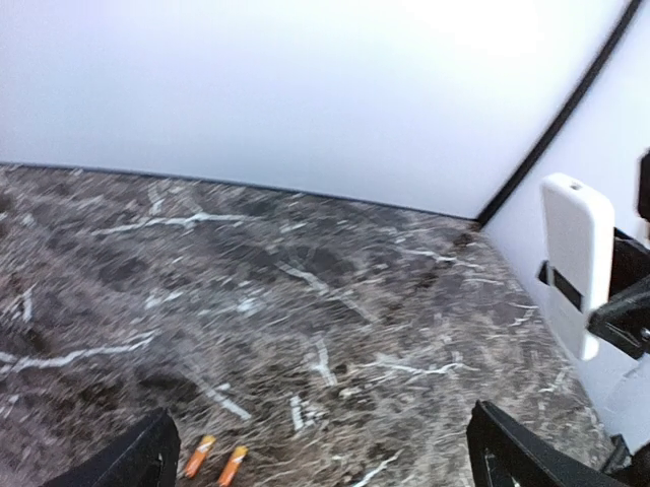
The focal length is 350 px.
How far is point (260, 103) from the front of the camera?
0.52 metres

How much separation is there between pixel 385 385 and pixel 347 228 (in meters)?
0.29

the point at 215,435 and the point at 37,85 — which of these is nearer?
the point at 215,435

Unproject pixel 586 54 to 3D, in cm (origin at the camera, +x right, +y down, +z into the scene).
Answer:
(69.2, -48.8, 61.1)

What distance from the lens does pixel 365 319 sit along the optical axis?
481 millimetres

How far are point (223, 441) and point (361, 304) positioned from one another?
27.7 centimetres

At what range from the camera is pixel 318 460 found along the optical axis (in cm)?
31.3

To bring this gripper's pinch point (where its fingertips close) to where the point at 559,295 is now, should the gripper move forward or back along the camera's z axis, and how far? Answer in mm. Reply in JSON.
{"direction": "forward", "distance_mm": 101}

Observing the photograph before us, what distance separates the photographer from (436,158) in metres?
0.74

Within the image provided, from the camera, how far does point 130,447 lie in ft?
0.22

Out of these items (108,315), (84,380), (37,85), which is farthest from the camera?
(37,85)

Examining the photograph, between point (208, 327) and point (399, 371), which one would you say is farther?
point (399, 371)

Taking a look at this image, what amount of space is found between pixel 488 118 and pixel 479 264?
337 millimetres

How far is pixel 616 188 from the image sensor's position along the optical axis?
61.8 centimetres

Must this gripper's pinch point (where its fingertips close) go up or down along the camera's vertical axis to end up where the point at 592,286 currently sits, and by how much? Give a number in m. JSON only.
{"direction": "up", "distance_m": 0.030}

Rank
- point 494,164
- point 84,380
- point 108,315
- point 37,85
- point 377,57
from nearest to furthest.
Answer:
1. point 84,380
2. point 108,315
3. point 37,85
4. point 377,57
5. point 494,164

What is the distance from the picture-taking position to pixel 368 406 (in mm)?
382

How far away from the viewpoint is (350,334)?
0.45 meters

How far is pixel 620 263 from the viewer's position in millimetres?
200

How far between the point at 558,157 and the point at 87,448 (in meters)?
1.09

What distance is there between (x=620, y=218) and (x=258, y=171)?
83.6 centimetres

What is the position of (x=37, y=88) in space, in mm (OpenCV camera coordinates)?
(-406, -227, 357)

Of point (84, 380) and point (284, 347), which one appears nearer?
point (84, 380)

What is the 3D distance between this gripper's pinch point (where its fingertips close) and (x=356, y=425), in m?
0.31

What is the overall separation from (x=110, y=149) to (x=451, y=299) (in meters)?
0.64

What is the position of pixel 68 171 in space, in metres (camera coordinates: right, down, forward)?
(-0.381, -0.112, 0.435)

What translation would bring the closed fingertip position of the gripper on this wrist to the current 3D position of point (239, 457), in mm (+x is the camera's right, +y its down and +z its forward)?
(-75, 145, 187)
